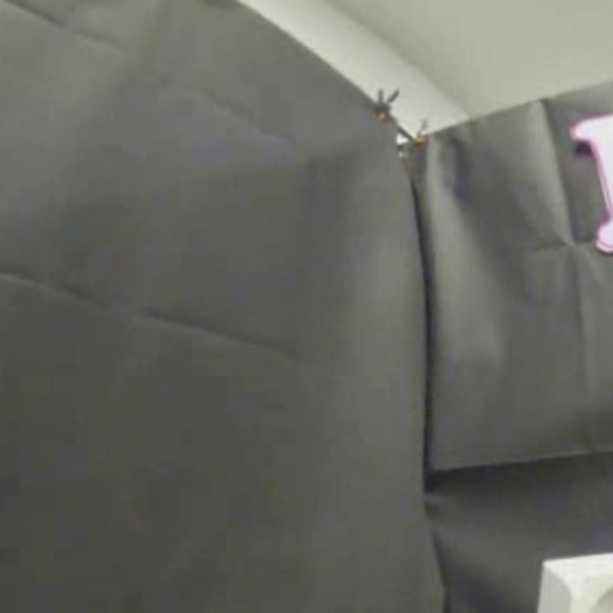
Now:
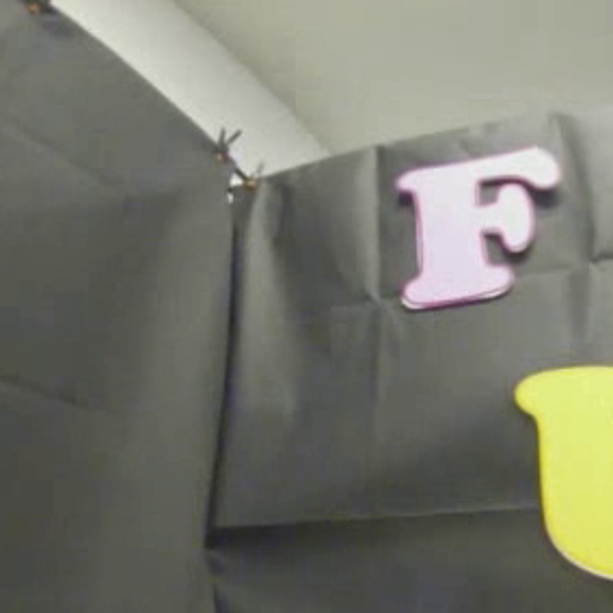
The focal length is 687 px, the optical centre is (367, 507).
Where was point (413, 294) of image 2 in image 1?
[607, 238]
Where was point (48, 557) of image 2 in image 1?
[284, 505]
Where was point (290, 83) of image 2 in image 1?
[425, 52]
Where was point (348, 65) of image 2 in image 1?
[473, 23]
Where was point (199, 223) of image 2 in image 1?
[376, 180]
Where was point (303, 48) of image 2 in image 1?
[425, 9]
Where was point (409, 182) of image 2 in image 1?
[583, 131]
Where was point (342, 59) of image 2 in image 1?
[465, 17]
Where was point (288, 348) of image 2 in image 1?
[487, 296]
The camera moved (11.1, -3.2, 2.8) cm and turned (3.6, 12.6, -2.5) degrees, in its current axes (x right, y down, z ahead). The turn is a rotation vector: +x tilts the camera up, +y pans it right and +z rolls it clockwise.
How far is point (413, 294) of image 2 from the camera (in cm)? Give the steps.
In image 1: (607, 238)
Lens distortion: too large to triangulate
Depth ≈ 113.1 cm
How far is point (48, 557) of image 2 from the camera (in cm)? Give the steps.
In image 1: (284, 505)
Lens distortion: too large to triangulate
Depth ≈ 84.1 cm
